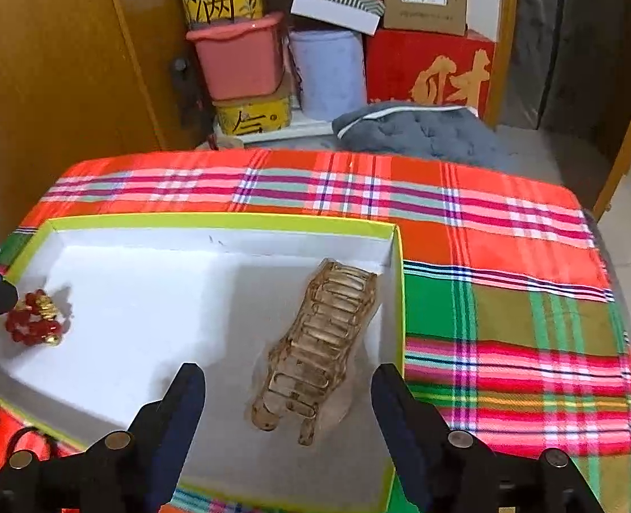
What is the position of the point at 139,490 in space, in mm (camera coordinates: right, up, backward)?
(-37, -50, -55)

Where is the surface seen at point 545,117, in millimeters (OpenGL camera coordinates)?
(1138, 698, -1341)

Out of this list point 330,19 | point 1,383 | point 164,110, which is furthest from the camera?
point 330,19

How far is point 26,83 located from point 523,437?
0.906m

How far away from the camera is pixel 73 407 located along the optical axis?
0.157m

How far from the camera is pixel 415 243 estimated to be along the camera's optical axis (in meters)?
0.232

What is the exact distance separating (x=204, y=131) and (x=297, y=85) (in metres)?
0.287

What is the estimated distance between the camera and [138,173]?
0.314 m

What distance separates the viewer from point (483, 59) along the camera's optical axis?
83.0 cm

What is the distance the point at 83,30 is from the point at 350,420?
0.720m

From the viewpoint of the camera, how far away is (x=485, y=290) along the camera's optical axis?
0.202 meters

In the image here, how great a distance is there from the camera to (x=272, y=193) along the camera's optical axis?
273mm

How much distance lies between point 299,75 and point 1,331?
0.884 meters

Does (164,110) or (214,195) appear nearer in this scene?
(214,195)

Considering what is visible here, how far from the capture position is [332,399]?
0.122 meters

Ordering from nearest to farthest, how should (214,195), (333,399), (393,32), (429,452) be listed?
(429,452)
(333,399)
(214,195)
(393,32)

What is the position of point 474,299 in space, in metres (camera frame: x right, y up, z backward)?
(0.099, -0.024, -0.198)

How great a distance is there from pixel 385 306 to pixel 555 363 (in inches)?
4.43

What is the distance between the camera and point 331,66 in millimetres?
799

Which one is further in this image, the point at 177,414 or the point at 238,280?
the point at 238,280

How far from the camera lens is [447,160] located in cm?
64.6

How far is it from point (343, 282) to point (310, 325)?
0.089 ft
